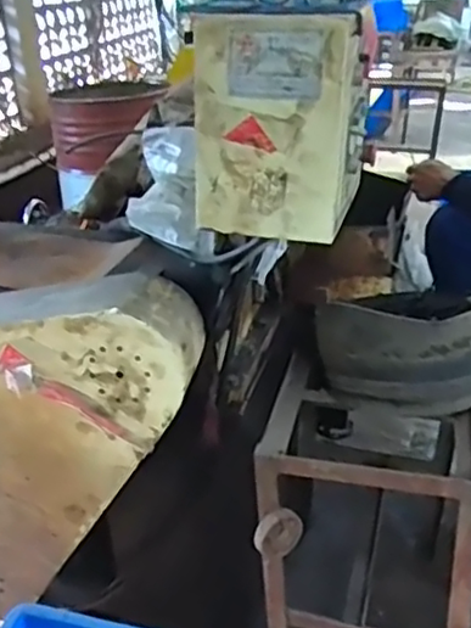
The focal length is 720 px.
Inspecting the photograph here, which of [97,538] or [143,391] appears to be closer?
[143,391]

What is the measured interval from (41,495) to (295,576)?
0.87 m

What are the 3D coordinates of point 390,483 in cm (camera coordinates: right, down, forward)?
(24.9, 27.4, 118.8)

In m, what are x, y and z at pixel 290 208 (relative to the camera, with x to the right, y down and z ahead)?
(0.076, -0.146, 1.008)

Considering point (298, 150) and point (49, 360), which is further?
point (49, 360)

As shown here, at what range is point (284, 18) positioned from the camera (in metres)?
0.91

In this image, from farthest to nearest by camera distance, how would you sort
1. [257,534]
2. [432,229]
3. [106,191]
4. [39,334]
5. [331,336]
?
[106,191] → [432,229] → [331,336] → [257,534] → [39,334]

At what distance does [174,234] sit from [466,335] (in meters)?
0.53

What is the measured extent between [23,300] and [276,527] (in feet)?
1.91

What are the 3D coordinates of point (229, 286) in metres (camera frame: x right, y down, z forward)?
(-0.011, -0.047, 1.240)

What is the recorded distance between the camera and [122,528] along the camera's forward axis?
4.936 ft

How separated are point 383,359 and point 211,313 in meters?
0.33

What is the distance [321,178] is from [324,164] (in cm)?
1.9

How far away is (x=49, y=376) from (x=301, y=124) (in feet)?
1.87

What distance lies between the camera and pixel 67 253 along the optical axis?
1.45 m

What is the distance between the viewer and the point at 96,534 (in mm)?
1496

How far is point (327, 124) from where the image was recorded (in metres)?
0.94

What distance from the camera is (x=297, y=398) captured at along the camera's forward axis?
4.684 ft

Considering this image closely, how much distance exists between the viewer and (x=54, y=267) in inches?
56.09

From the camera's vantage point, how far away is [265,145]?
3.197ft

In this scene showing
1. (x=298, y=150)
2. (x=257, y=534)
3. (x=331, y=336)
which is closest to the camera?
(x=298, y=150)

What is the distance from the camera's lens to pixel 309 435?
1.91 meters

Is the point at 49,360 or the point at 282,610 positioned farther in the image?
the point at 282,610
